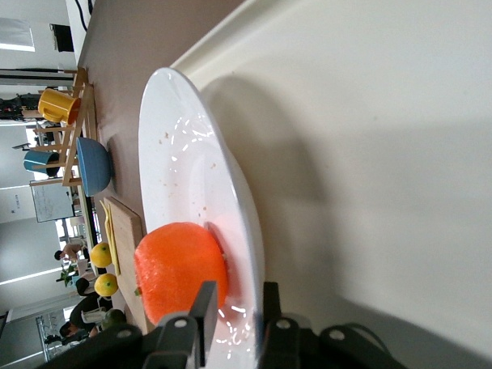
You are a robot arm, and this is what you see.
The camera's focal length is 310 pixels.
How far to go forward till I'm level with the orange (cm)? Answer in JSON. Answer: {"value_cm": 3.5}
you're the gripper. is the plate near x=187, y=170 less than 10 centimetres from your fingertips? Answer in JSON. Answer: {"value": false}
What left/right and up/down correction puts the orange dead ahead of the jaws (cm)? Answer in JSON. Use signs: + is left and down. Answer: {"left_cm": 4.1, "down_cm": -0.5}
